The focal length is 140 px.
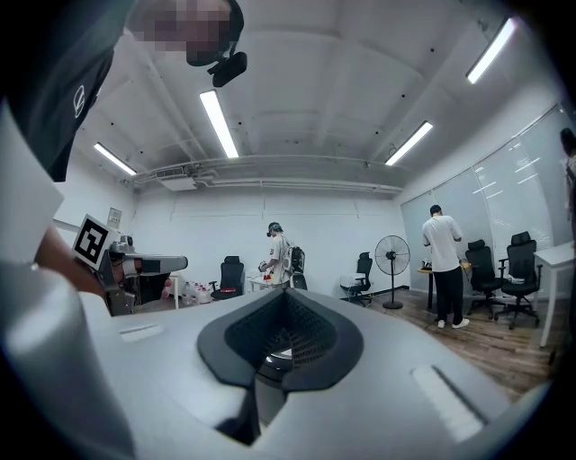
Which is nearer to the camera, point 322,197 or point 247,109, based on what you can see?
point 247,109

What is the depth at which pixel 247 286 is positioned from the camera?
106.87 inches

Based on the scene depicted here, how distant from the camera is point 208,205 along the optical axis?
10.712 ft

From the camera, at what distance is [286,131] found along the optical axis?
276.0cm

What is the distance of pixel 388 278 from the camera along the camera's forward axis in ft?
10.178

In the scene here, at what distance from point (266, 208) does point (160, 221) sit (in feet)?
10.448

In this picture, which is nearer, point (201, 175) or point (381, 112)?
point (381, 112)

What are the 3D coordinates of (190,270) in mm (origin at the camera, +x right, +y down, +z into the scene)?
(-2369, 1133, 2817)

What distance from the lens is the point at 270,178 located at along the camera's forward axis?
2904 millimetres

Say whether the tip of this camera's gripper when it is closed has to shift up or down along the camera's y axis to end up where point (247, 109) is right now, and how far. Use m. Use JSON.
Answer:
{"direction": "up", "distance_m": 2.259}

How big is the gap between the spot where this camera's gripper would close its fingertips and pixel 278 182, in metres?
3.097

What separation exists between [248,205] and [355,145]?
10.656 ft

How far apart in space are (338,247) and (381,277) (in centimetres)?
153.8

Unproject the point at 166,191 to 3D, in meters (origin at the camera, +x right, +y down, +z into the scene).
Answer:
(-3.712, -1.018, 3.320)

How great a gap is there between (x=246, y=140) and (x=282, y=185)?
4.575ft

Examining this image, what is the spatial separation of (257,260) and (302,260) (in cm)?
142.6

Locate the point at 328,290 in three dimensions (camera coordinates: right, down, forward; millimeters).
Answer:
(976, 1548, 2920)

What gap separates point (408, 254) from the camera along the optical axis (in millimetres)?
2180

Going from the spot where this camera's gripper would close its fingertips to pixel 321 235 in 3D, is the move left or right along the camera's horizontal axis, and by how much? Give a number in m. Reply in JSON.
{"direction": "right", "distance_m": 0.847}

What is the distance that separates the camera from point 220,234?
10.142 feet

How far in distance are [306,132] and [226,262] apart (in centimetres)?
349.5

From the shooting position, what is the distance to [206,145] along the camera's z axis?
268.4cm

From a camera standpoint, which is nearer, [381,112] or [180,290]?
[381,112]

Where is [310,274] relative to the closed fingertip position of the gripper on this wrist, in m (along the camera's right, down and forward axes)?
(0.553, 1.096, 2.886)

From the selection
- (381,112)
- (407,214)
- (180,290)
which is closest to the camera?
(381,112)

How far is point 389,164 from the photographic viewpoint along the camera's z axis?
7.800 ft

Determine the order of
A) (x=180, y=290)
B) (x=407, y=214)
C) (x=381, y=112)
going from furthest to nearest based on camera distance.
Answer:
(x=407, y=214) > (x=180, y=290) > (x=381, y=112)
